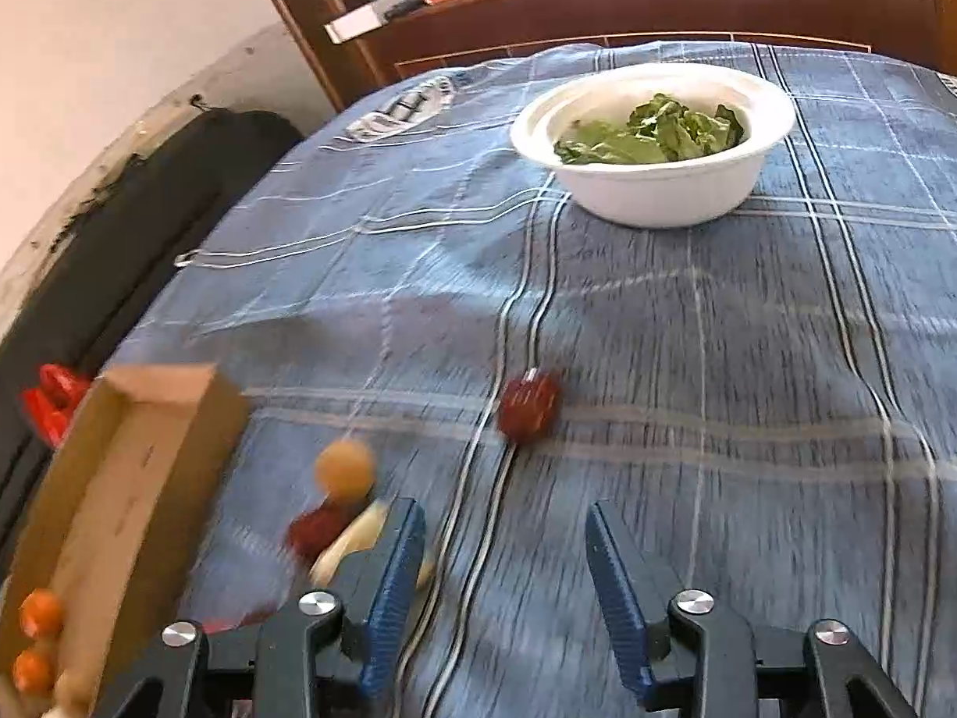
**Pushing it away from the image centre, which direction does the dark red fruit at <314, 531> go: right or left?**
left

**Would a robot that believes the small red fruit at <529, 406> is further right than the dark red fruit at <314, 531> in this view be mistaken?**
no

